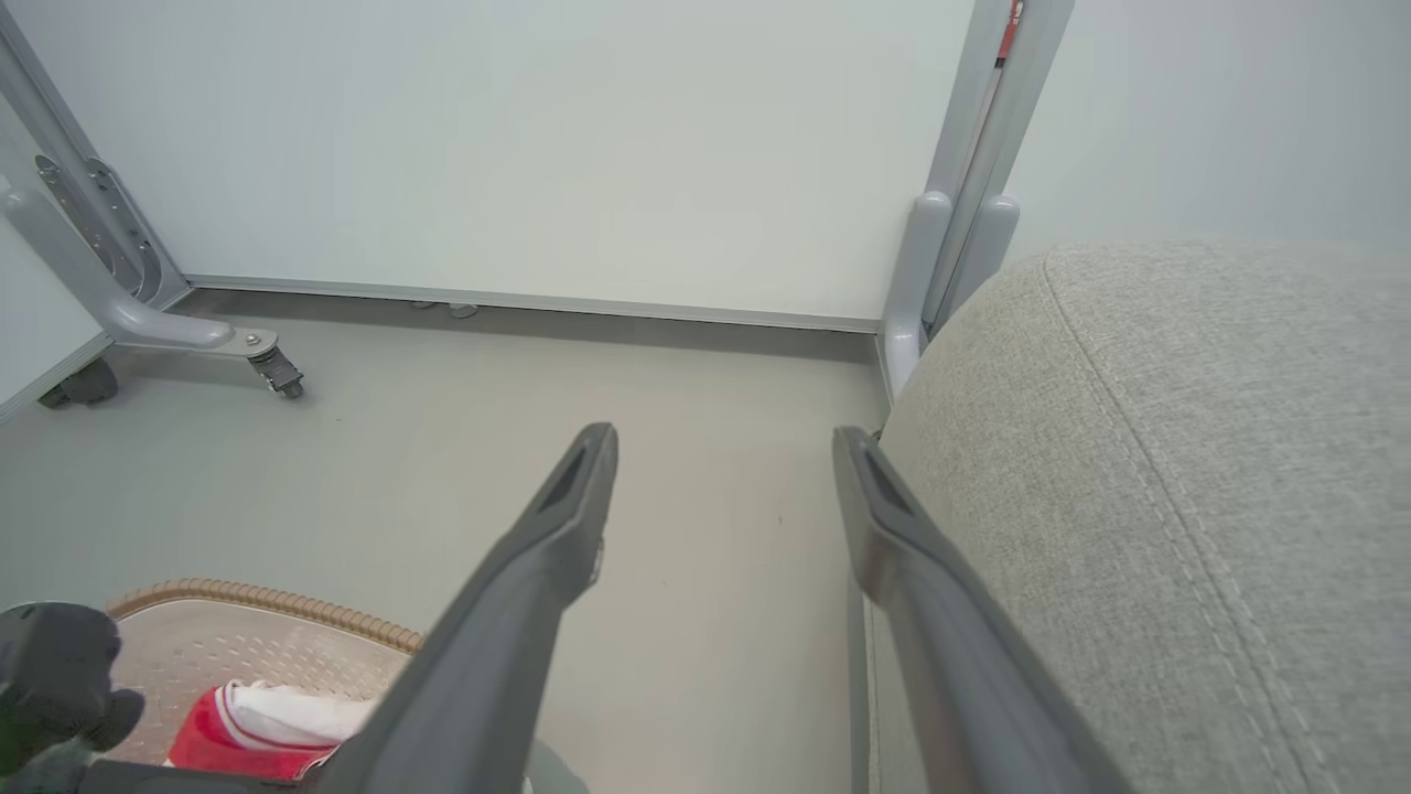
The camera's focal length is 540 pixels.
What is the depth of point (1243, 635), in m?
0.127
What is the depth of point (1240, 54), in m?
0.426
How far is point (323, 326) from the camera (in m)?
0.750
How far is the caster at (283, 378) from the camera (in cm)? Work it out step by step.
Real size ≈ 6.1 cm
Endpoints: (261, 354), (299, 395)
Apparent size = √((299 − 261)² + (395 − 354)²) = 56 px
Distance from the camera = focal length × real size ÷ apparent size = 540 × 6.1 ÷ 56 = 58.8 cm
